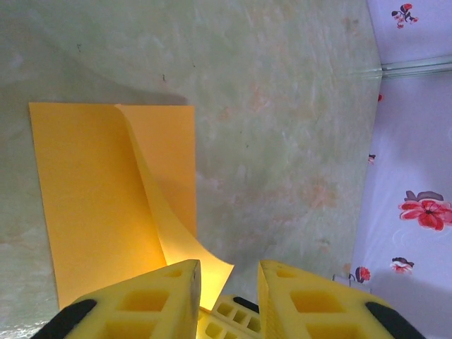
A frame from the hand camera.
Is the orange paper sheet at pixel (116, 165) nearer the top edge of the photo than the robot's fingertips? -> yes
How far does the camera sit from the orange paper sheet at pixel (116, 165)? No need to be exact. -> 6 inches
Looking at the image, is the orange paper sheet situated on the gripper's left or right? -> left
